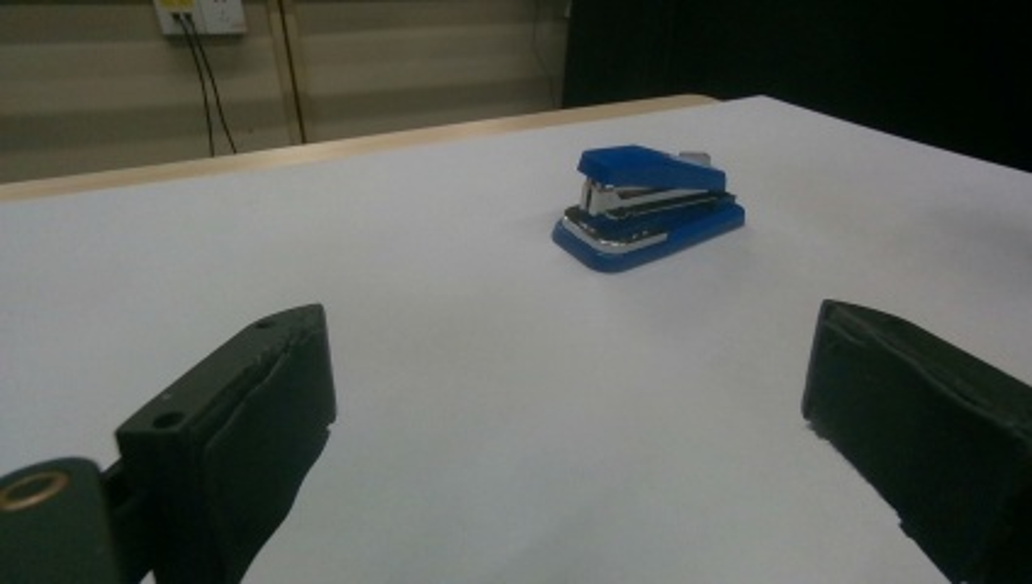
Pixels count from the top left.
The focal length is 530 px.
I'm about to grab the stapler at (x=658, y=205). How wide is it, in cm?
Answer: approximately 6.8 centimetres
